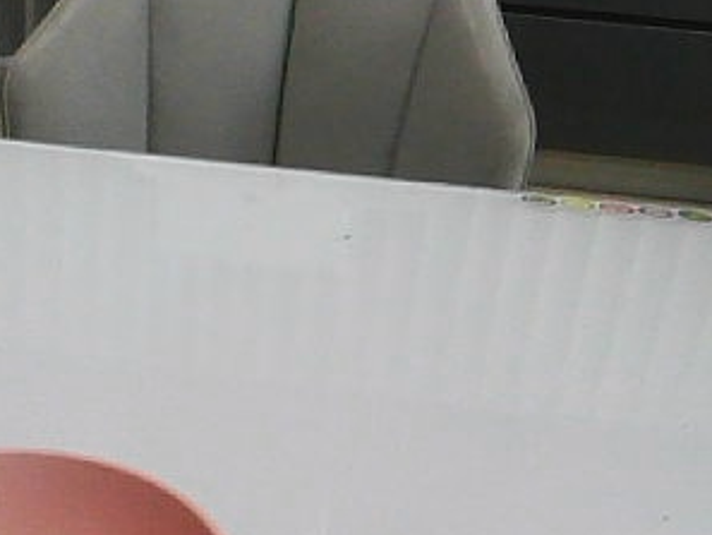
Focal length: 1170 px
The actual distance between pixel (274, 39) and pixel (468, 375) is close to 635 mm.
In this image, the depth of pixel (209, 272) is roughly 679 mm.
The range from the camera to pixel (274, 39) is 1152 mm.
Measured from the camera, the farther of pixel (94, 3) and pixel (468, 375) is pixel (94, 3).
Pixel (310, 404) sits 546 mm from the camera.
